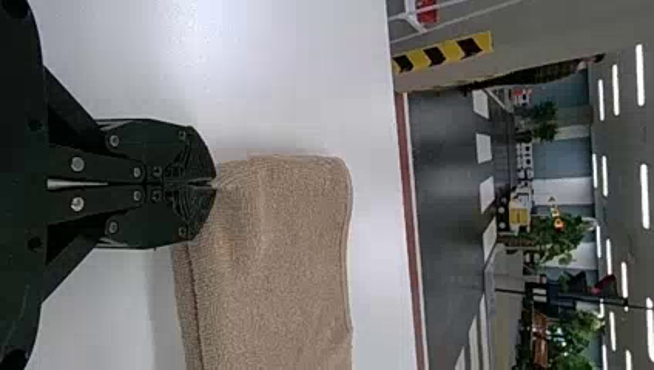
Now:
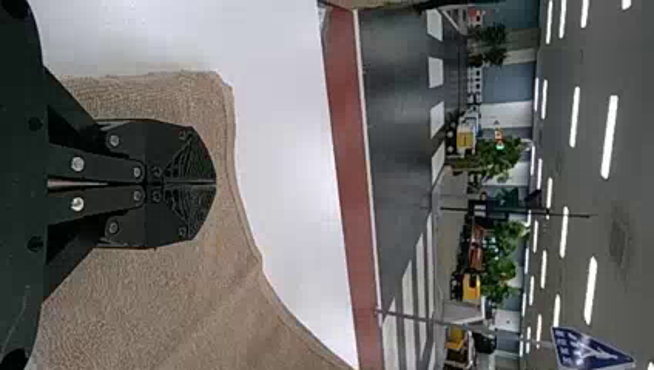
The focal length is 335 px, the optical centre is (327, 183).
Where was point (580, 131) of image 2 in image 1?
[653, 212]
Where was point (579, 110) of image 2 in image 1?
[648, 188]
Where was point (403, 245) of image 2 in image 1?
[455, 330]
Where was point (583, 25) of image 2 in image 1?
[641, 103]
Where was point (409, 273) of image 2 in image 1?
[462, 363]
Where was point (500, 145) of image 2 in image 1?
[558, 223]
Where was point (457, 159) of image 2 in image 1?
[510, 236]
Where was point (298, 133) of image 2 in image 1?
[377, 215]
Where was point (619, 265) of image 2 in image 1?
out of view
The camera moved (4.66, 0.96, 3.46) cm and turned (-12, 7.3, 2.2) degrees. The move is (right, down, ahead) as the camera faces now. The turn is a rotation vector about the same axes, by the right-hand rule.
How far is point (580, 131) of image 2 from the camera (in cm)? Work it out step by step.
In image 1: (653, 212)
Lens distortion: small
With the camera's turn undone = (653, 212) rotated by (12, -7.3, -2.2) degrees = (580, 132)
Shift in y = 132 - 131 = 1 px, too small to triangulate
Depth ≈ 667.4 cm
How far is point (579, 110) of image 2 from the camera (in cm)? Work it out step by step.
In image 1: (648, 188)
Lens distortion: small
With the camera's turn undone = (648, 188) rotated by (12, -7.3, -2.2) degrees = (579, 109)
Shift in y = 109 - 110 = -1 px, too small to triangulate
Depth ≈ 676.3 cm
